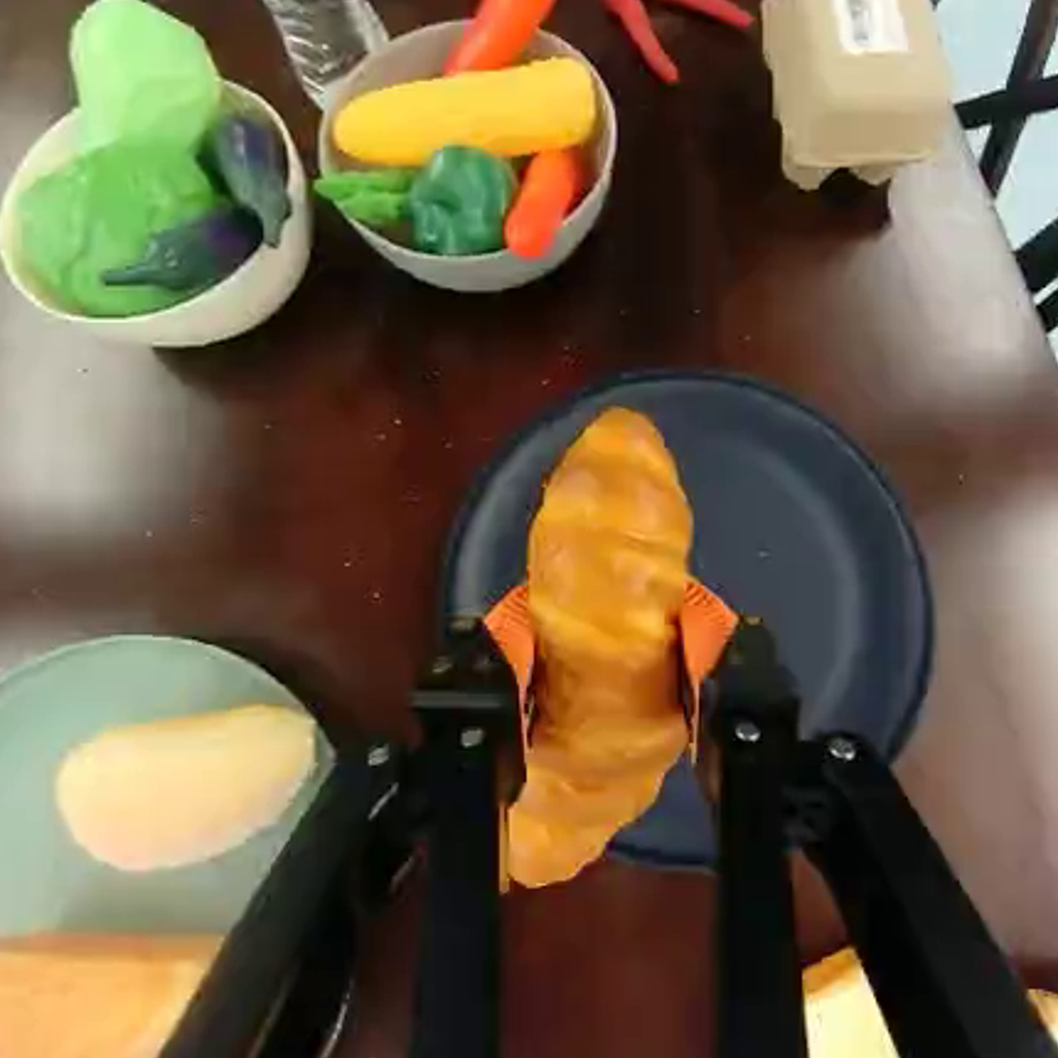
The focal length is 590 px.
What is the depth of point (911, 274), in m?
0.372
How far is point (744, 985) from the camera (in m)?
0.083
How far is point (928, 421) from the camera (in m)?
0.347
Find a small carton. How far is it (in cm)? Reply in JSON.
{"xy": [862, 82], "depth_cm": 32.8}
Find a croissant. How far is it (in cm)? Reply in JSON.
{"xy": [611, 530], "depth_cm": 16.3}
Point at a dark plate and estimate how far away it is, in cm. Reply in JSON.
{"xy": [808, 547], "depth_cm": 32.3}
